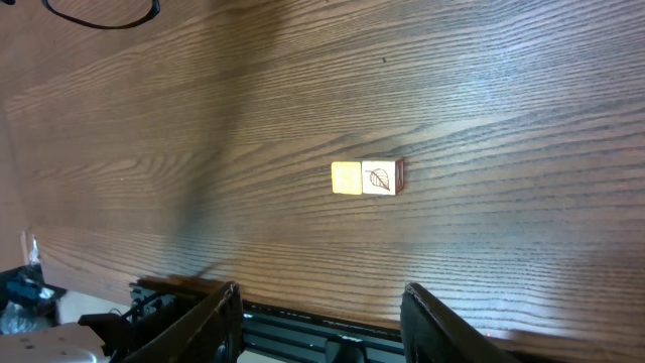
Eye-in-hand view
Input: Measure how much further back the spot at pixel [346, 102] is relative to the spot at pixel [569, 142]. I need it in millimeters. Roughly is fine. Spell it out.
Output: Eighty-three millimetres.
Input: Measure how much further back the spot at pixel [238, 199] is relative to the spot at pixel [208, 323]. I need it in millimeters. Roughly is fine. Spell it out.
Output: Three hundred forty-eight millimetres.
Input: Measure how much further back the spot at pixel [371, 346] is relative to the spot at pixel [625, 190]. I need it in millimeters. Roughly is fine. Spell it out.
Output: One hundred five millimetres.
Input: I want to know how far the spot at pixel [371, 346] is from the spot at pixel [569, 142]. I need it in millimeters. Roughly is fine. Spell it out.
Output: Two hundred fifty-seven millimetres.
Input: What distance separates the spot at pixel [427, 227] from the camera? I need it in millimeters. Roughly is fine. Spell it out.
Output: Three hundred four millimetres.
